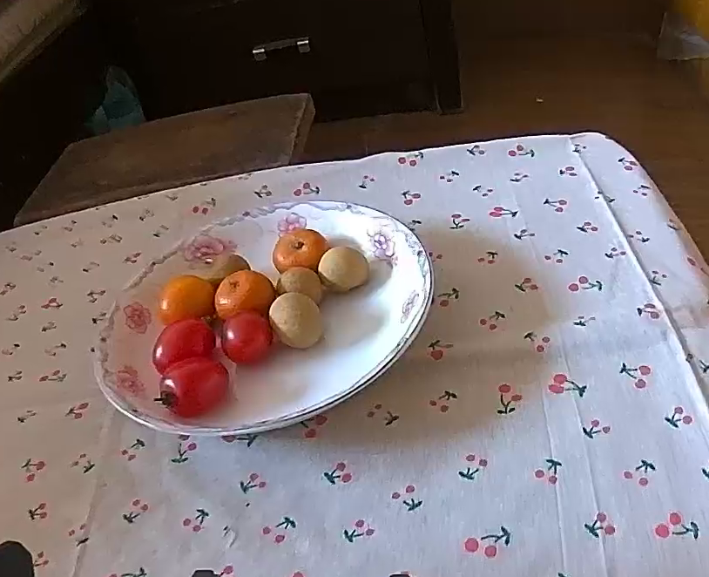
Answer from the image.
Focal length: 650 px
sensor-to-spot at pixel (147,42) distance - 1.02 m
the spot at pixel (359,336) distance from viewpoint - 0.35 m
viewer distance to the spot at pixel (577,566) - 0.23 m
depth separation the spot at pixel (84,536) to the spot at pixel (688,28) - 0.79 m
the spot at pixel (60,376) depth from viewpoint - 0.38 m
